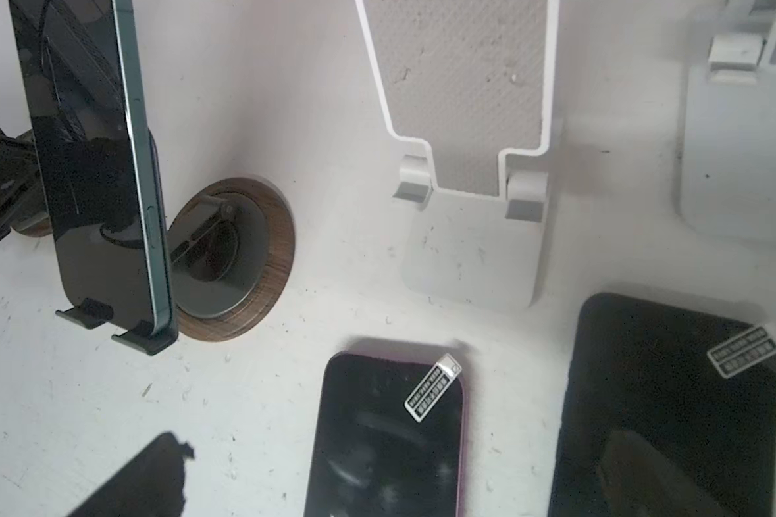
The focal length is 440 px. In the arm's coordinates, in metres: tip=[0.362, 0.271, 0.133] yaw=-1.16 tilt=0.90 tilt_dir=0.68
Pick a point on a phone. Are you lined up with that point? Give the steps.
Phone: at (83, 141)
Going straight down, the gripper lands at: (476, 423)
Offset right in the picture ≈ -0.146 m
Offset up in the picture ≈ 0.106 m
Picture right, in the arm's axes = (cos(yaw), sin(yaw)) = (cos(-1.16), sin(-1.16)) = (0.399, -0.917)
Picture up, in the arm's axes = (-sin(yaw), cos(yaw)) = (0.917, 0.399)
Move = offset right × picture right + offset up × picture up = -0.146 × (0.399, -0.917) + 0.106 × (0.917, 0.399) = (0.039, 0.176) m
Goal = tip + move = (0.362, 0.271) + (0.039, 0.176) = (0.401, 0.447) m
Distance to move = √(0.039² + 0.176²) = 0.180 m
Lined up (within 0.02 m)? 0.180 ≥ 0.02, so no
